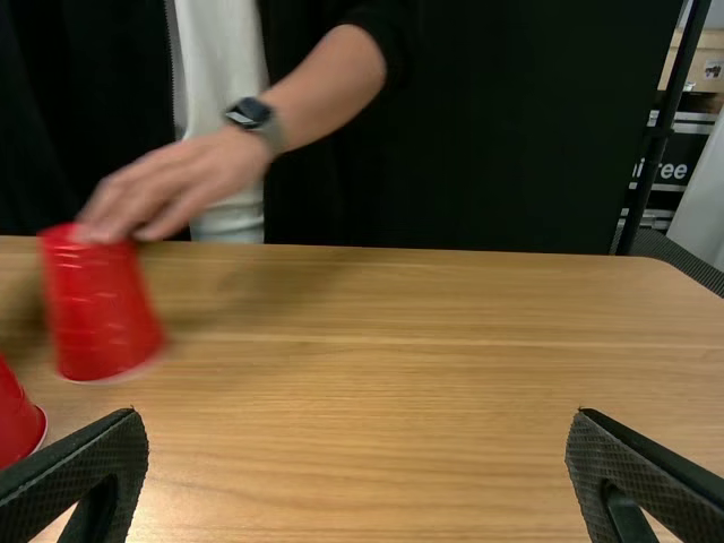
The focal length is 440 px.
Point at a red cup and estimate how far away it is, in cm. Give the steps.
Position in the image: (106, 328)
Edges: (90, 244), (116, 379)
Apparent size = √((116 − 90)² + (379 − 244)²) = 137 px
Real size ≈ 11.7 cm
Depth = focal length × real size ÷ apparent size = 440 × 11.7 ÷ 137 = 37.6 cm
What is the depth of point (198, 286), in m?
0.522
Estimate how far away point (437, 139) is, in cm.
78.7
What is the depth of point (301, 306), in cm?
49.0
